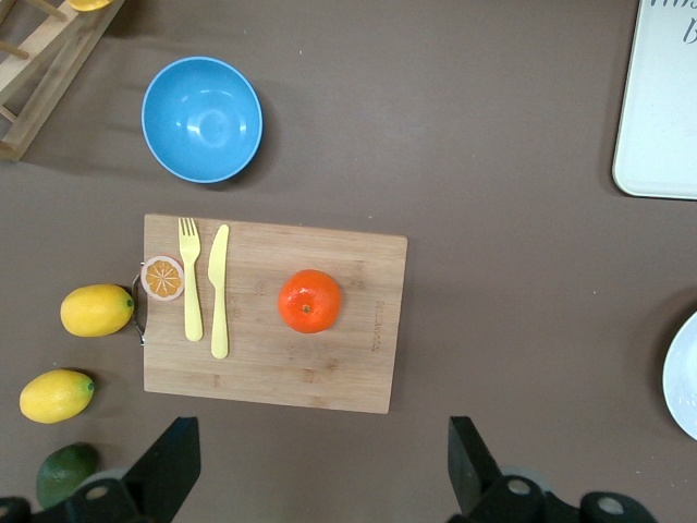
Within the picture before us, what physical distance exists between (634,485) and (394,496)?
0.335 m

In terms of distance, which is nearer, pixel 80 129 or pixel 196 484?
pixel 80 129

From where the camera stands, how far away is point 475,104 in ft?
1.669

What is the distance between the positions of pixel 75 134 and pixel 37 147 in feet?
0.169

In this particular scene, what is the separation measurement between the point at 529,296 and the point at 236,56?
47.1 cm

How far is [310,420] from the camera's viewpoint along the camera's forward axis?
57.3 centimetres

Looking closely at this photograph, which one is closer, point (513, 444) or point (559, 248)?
point (559, 248)

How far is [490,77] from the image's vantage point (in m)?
0.504

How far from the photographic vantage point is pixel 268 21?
496mm

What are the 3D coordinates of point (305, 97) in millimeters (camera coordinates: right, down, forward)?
(-56, -204, 509)

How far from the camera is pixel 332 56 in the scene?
501 millimetres

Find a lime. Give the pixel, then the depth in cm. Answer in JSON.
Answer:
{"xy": [65, 472], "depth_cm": 52.9}

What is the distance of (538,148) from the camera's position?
51.6 centimetres

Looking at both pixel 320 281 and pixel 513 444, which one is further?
pixel 513 444

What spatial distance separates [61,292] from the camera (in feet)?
1.799

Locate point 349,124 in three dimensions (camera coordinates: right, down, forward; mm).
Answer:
(-4, -172, 514)

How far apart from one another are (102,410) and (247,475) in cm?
21.8

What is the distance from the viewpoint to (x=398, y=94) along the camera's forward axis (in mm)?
508
